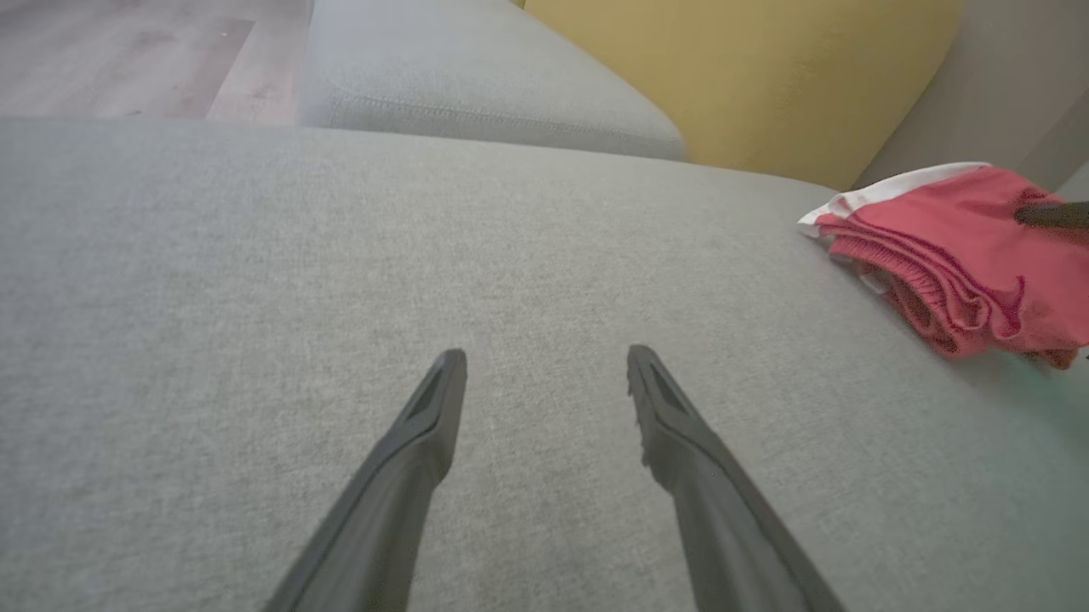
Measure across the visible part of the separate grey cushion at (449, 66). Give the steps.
Actual size ≈ 51.0 cm
Endpoints: (307, 53), (627, 83)
Size in pixels = √((627 - 307)² + (83 - 53)²) = 321 px
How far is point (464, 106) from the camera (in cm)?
49.9
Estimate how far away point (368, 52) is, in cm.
51.1
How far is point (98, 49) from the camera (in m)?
1.14
